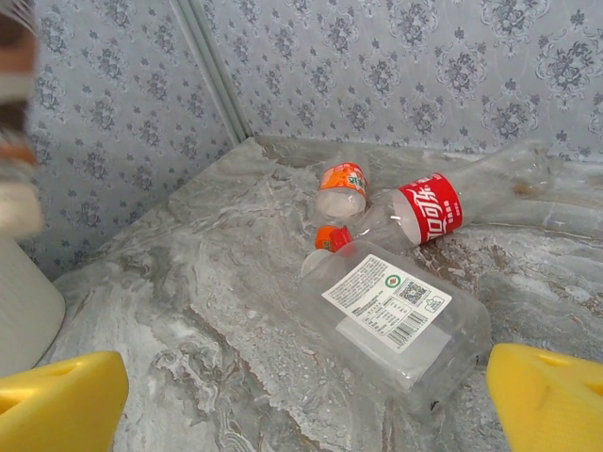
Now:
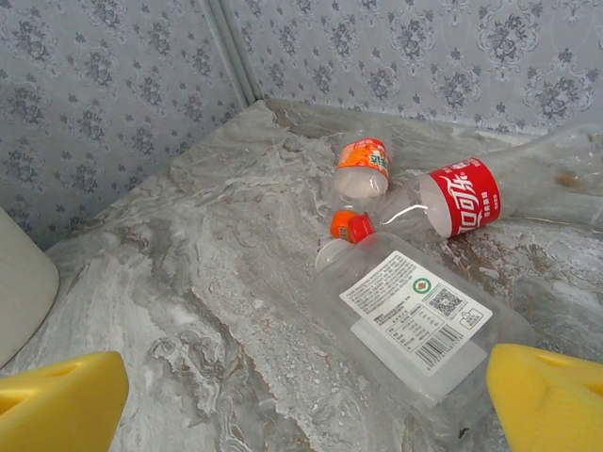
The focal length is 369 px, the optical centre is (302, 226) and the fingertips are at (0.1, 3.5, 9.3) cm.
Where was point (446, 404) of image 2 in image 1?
[417, 380]
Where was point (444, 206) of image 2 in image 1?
[412, 215]
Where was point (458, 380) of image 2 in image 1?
[428, 359]
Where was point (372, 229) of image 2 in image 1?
[350, 238]
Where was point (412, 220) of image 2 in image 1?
[388, 232]
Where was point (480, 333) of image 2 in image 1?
[441, 315]
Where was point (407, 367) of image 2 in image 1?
[380, 349]
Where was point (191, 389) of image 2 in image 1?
[192, 393]
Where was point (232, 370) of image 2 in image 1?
[229, 373]
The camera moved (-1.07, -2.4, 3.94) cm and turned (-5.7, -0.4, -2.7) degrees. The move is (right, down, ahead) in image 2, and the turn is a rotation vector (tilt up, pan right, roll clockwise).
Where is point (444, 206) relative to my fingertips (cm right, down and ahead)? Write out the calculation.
Same point in image 1: (412, 215)
Lens distortion: small
Without the rotation = (412, 215) rotated by (5.7, 0.4, 2.7) degrees = (417, 183)
Shift in x = 417 − 444 = -27 px
Pixels from centre = 417 − 302 = 115 px
Depth = (focal length × move right − pixels from centre × move ahead) / shift = (369 × (-1.07) − 115 × 3.94) / (-27) = (-394.83 − 453.1) / (-27) = -847.93 / (-27) = 31.4 cm
Right of the camera = (x − centre x) × depth / focal length = (444 − 302) × 31.4 / 369 = 12.1 cm
Down from the camera = (y − centre y) × depth / focal length = (206 − 226) × 31.4 / 369 = -1.7 cm
Offset = (right, down, depth) − fingertips = (12.1, -1.7, 31.4) − (0.1, 3.5, 9.3) = (12.0, -5.2, 22.1) cm
Between the fingers? no
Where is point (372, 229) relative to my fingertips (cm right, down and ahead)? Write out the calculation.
Same point in image 1: (350, 238)
Lens distortion: small
Without the rotation = (350, 238) rotated by (5.7, 0.4, 2.7) degrees = (353, 204)
Shift in y = 204 − 229 = -25 px
Pixels from centre = 204 − 226 = -22 px
Depth = (focal length × move down − pixels from centre × move ahead) / shift = (369 × (-2.4) − (-22) × 3.94) / (-25) = (-885.6 − (-86.68)) / (-25) = -798.92 / (-25) = 32.0 cm
Right of the camera = (x − centre x) × depth / focal length = (372 − 302) × 32.0 / 369 = 6.1 cm
Down from the camera = (y − centre y) × depth / focal length = (229 − 226) × 32.0 / 369 = 0.3 cm
Offset = (right, down, depth) − fingertips = (6.1, 0.3, 32.0) − (0.1, 3.5, 9.3) = (6.0, -3.2, 22.7) cm
Between the fingers? no
